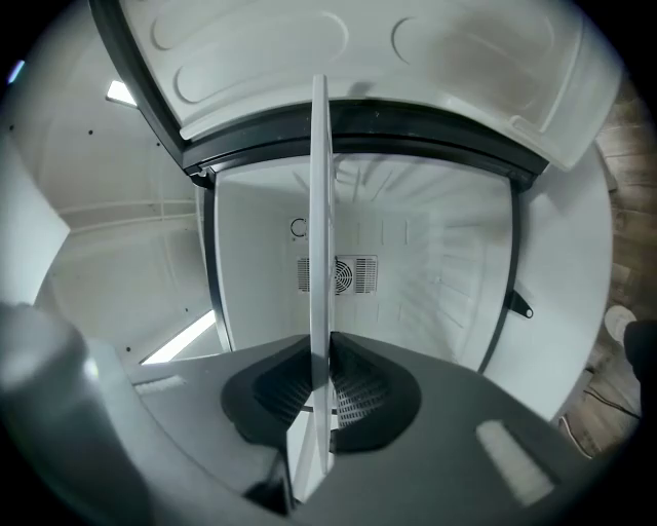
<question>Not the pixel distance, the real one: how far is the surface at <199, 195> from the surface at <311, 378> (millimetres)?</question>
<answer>2626</answer>
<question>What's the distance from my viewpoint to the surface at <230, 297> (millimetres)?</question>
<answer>210</answer>
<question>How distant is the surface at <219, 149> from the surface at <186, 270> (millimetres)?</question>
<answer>2823</answer>
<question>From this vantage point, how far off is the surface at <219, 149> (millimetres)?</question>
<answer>120</answer>
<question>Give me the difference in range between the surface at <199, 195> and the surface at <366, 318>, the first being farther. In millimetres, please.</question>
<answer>1330</answer>
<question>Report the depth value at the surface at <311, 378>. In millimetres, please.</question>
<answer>89</answer>
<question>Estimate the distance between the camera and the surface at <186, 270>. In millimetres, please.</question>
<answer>1948</answer>
